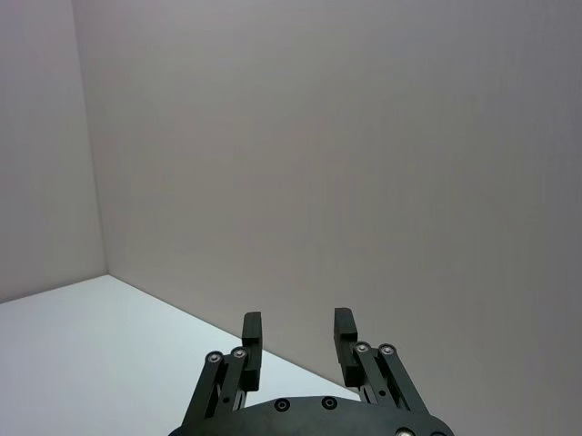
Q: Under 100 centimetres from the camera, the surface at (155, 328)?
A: Yes.
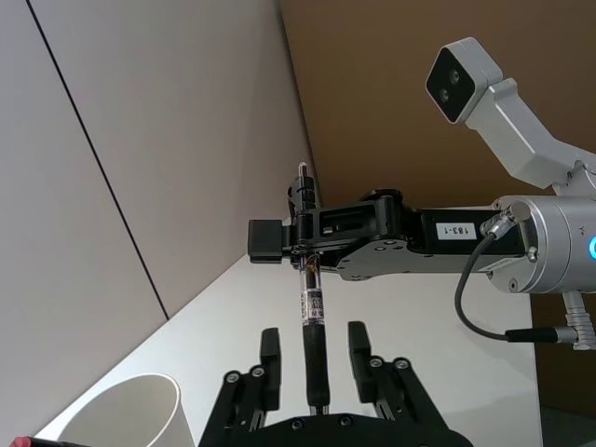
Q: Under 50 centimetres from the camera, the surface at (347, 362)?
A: Yes.
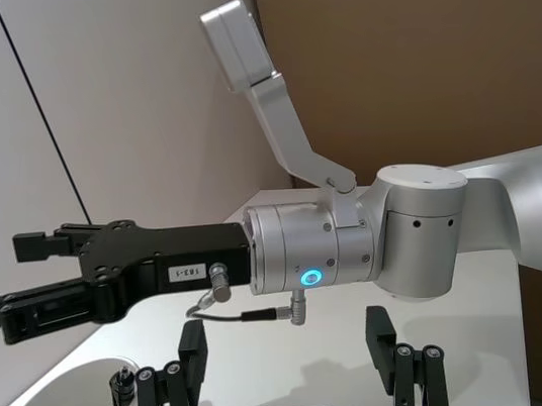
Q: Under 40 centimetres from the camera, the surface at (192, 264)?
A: Yes.
